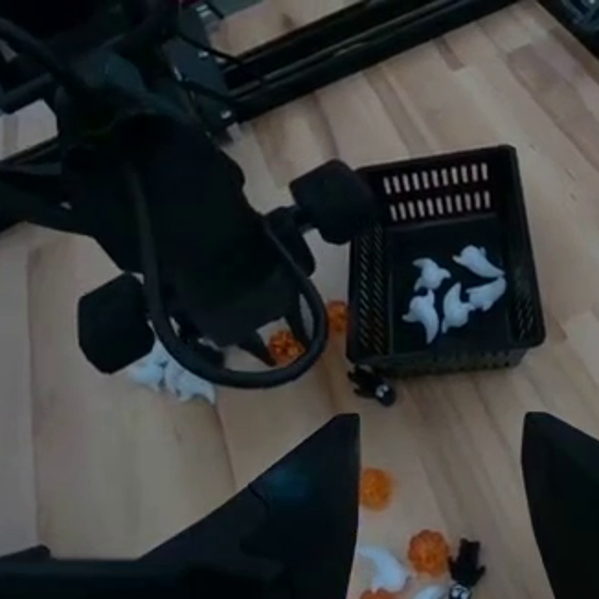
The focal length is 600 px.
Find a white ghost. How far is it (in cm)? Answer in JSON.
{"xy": [390, 576], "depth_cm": 32.4}
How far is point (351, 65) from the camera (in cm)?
55.8
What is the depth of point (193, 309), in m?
0.285
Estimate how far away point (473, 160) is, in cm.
39.3
